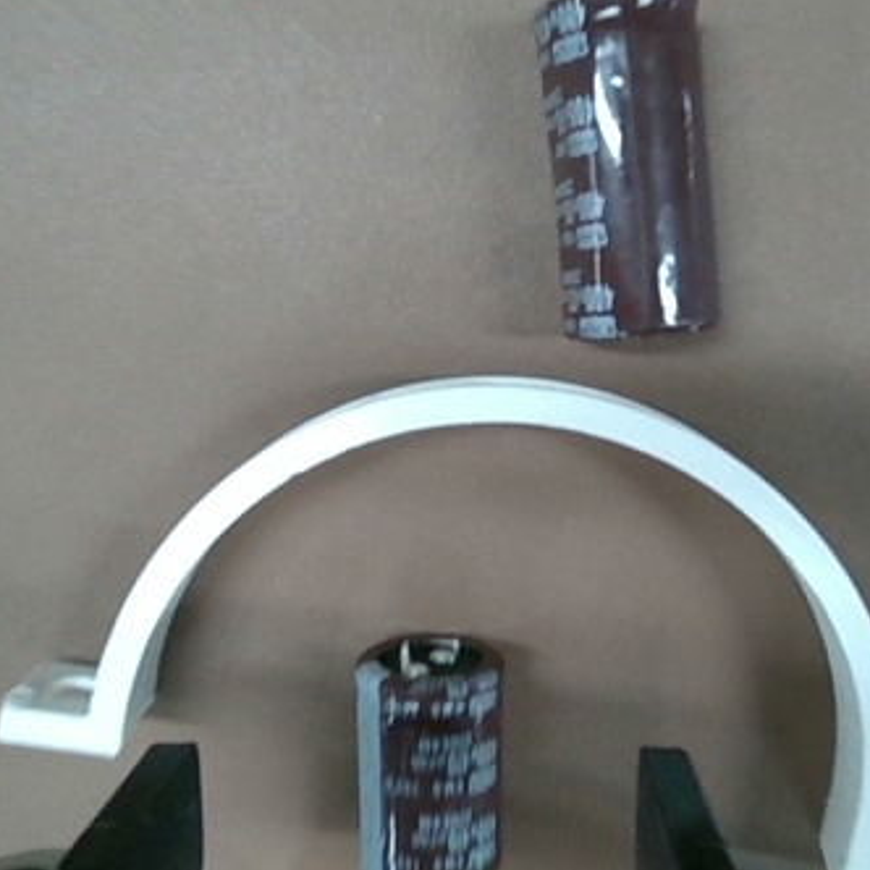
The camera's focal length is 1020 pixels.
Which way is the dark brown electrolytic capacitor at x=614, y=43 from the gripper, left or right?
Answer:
right
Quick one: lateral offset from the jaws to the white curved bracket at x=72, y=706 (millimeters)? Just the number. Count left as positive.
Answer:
72
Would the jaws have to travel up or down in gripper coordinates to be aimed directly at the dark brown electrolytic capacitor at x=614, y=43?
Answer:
up
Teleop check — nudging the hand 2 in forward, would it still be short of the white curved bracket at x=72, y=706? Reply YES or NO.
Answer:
NO
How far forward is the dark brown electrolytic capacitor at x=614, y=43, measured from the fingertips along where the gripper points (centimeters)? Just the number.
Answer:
2.3
